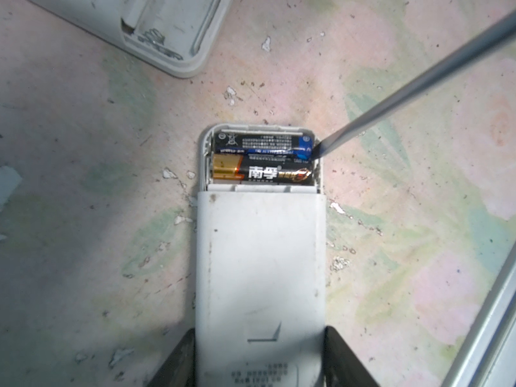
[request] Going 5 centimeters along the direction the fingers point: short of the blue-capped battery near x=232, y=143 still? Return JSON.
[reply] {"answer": false}
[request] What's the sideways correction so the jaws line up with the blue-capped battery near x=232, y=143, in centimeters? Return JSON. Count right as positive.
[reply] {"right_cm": -1.0}
